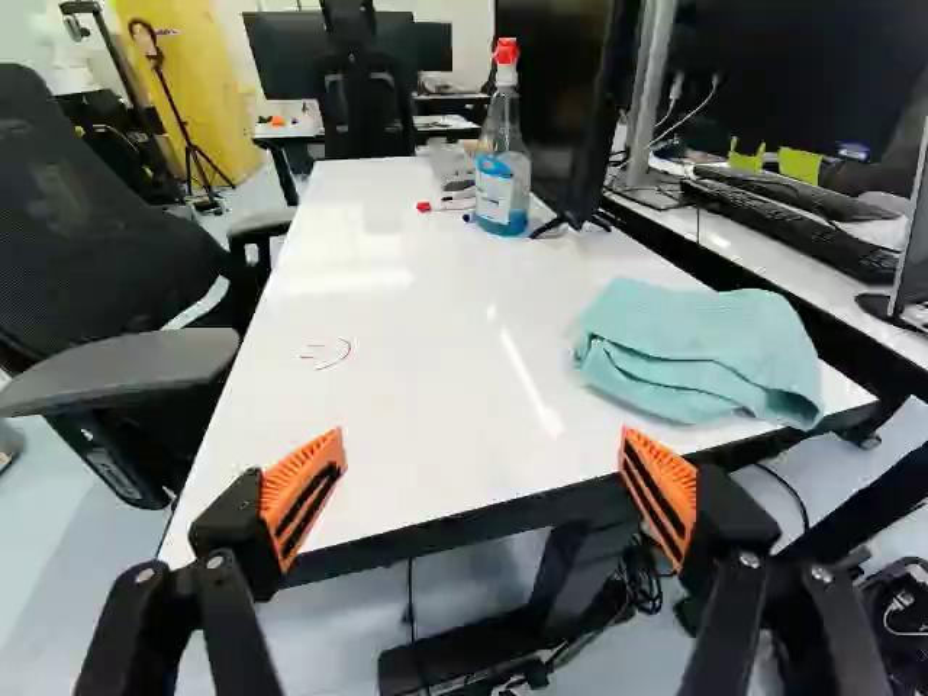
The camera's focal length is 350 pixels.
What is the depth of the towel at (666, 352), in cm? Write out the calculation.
Real size ≈ 22.5 cm
Edges: (575, 345), (819, 364)
Apparent size = sqrt((819 - 575)^2 + (364 - 345)^2) = 245 px
Depth = focal length * real size / apparent size = 350 * 22.5 / 245 = 32.1 cm
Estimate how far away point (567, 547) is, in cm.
46.4
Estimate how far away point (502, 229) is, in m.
0.618
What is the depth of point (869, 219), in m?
0.686
